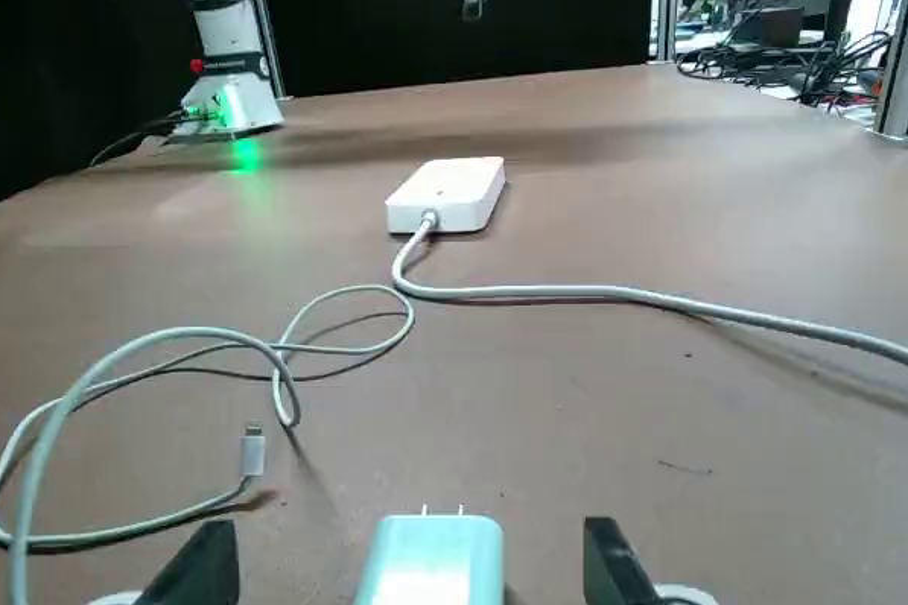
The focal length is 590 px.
Estimate the distance between the camera and the phone charger.
1: 10.4 cm
2: 16.1 cm
3: 6.7 cm
Answer: 2
What left/right and up/down correction puts the phone charger dead ahead of the jaws?
1: 0.3 cm to the right, then 2.3 cm down
2: 0.3 cm to the right, then 2.3 cm up
Answer: 1
